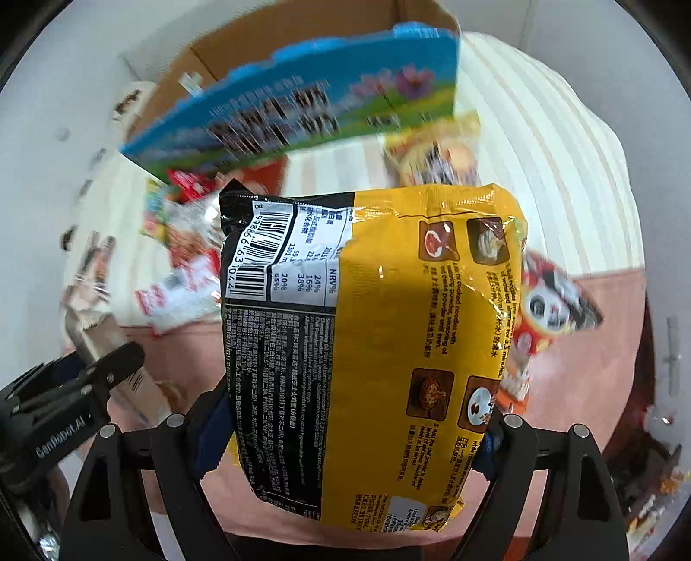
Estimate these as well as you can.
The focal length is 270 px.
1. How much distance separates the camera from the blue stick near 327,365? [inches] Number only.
Not found.
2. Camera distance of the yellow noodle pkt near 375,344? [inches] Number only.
2.8
